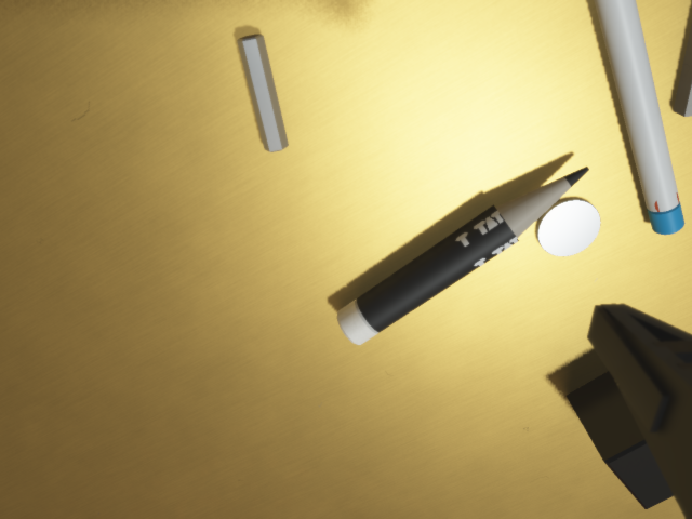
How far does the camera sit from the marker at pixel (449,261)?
19.2 cm
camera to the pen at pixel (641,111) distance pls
17.6 cm
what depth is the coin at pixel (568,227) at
20.2 cm
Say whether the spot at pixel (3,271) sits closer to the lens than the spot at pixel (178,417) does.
Yes
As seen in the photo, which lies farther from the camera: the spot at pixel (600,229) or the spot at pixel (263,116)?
The spot at pixel (600,229)
